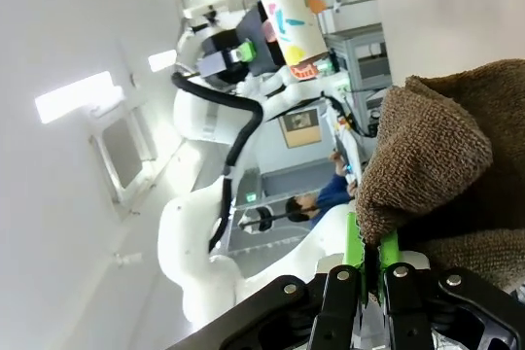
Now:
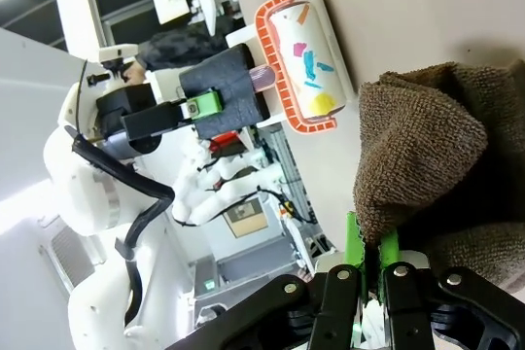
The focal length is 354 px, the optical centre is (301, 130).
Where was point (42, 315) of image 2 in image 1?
[83, 203]
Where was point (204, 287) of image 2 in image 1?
[245, 198]
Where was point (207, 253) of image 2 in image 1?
[253, 165]
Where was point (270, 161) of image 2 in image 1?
[337, 70]
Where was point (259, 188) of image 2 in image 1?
[322, 93]
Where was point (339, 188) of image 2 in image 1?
[441, 44]
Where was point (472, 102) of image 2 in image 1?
moved
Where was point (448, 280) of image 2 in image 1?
on the gripper
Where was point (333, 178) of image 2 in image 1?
[436, 36]
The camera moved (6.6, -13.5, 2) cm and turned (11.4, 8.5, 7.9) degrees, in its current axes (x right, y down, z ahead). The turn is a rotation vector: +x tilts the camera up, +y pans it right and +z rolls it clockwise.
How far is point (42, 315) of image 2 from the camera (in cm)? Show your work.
Match in image 1: (83, 203)
Lens distortion: too large to triangulate
Depth by eye ≈ 167.1 cm
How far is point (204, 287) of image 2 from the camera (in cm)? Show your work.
Match in image 1: (245, 198)
Lens distortion: too large to triangulate
Depth by eye ≈ 534.1 cm
